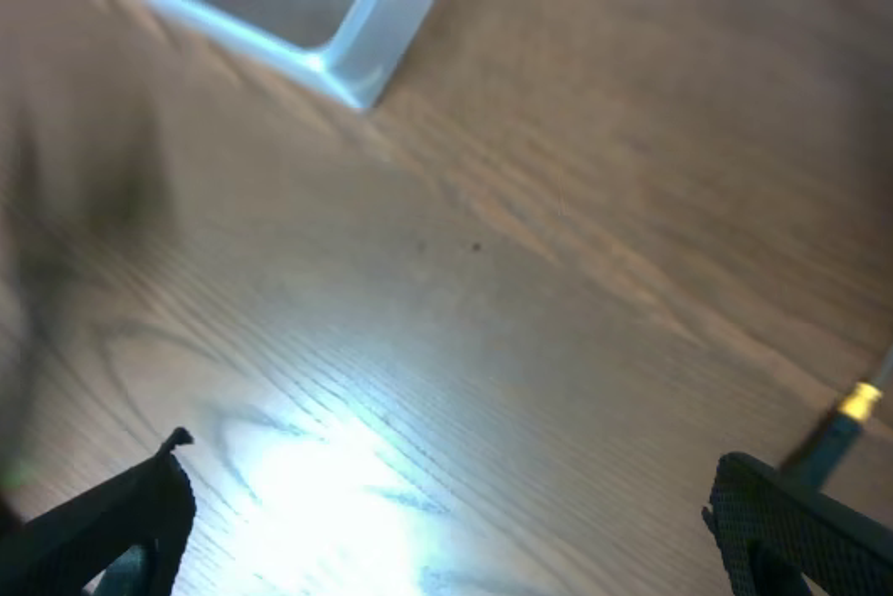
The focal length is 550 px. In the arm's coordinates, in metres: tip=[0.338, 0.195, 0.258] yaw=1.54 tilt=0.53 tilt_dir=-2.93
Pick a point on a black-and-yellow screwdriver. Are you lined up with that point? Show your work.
Black-and-yellow screwdriver: at (814, 460)
Spot straight below the gripper: (503, 388)
Gap right in the image ≈ 0.183 m
Gap up in the image ≈ -0.037 m
Image right, in the arm's axes = (cos(yaw), sin(yaw)) = (cos(1.54), sin(1.54)) = (0.031, 1.000)
Image up, in the arm's axes = (-sin(yaw), cos(yaw)) = (-1.000, 0.031)
Move = gap right * image right + gap up * image up = 0.183 * (0.031, 1.000) + (-0.037) * (-1.000, 0.031) = (0.043, 0.182) m
New position = tip + move = (0.338, 0.195) + (0.043, 0.182) = (0.381, 0.377) m
Distance to move = sqrt(0.043^2 + 0.182^2) = 0.187 m
Lined up (within 0.02 m)? 0.187 >= 0.02, so no
